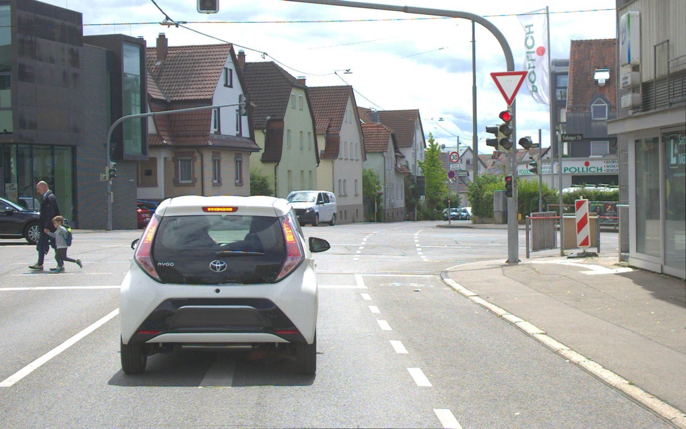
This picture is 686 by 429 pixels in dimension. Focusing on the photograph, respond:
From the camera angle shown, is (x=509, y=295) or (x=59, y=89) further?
(x=59, y=89)

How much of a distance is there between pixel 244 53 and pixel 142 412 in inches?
2657

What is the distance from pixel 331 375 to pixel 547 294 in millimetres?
8276

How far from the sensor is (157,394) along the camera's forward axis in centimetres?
912

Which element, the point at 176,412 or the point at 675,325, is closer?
the point at 176,412

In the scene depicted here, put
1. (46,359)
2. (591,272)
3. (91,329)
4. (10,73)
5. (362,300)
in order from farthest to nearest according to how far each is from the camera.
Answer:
1. (10,73)
2. (591,272)
3. (362,300)
4. (91,329)
5. (46,359)

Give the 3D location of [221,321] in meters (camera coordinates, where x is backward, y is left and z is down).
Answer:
(-9.52, 0.93, 0.86)

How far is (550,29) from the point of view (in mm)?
63893

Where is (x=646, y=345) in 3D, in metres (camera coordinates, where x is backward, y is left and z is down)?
(-12.16, -3.04, 1.33)

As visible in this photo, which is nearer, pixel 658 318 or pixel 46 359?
pixel 46 359

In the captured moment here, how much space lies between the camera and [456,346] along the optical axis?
12.5m

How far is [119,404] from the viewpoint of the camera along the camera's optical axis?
888 cm

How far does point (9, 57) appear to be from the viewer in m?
51.7

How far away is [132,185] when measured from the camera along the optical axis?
62.0 m

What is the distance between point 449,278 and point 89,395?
542 inches

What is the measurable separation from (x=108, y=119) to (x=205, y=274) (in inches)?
2017

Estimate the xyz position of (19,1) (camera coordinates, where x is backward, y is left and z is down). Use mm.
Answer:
(-51505, 13513, -8707)

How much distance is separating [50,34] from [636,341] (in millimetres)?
44313

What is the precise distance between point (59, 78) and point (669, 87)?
128 ft

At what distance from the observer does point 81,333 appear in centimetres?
1313

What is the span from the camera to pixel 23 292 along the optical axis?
1924 centimetres

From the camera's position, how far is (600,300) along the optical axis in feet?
55.4

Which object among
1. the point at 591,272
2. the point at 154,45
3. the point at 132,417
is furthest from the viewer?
the point at 154,45
